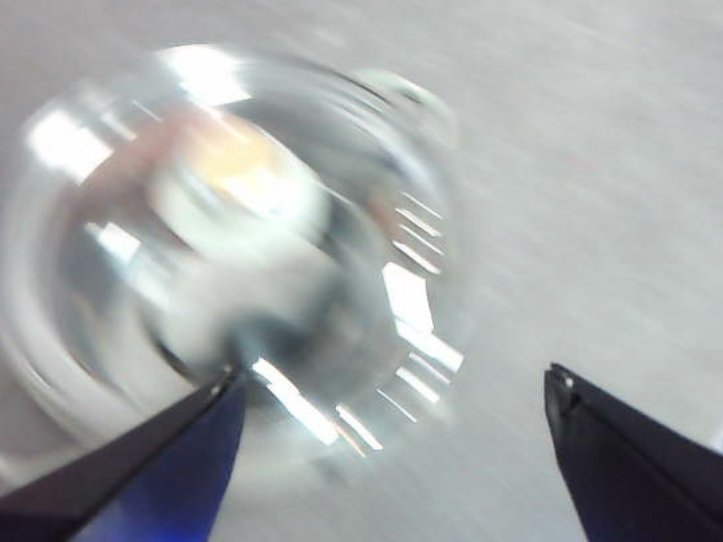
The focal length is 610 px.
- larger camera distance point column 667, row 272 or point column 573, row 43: Point column 573, row 43.
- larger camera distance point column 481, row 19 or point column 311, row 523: Point column 481, row 19.
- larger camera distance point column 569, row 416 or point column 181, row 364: Point column 181, row 364.
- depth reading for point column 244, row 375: 40.3 centimetres.
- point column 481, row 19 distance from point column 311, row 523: 48.9 centimetres.
